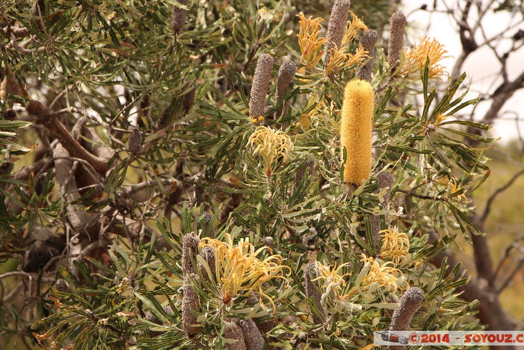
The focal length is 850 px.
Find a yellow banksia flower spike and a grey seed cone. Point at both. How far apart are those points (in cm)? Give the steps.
Yellow banksia flower spike: at (357, 130), depth ≈ 115.5 cm
Grey seed cone: at (337, 24), depth ≈ 130.0 cm
Difference across the image ≈ 16.7 cm
Depth difference = 130.0 − 115.5 = 14.5 cm
Distance = √(difference across the image² + depth difference²) = √(16.7² + 14.5²) = 22.1 cm
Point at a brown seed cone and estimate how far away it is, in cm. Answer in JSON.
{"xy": [260, 86], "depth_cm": 124.5}
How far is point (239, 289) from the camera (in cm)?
106.6
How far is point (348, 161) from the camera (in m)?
1.168
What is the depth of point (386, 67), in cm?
138.8
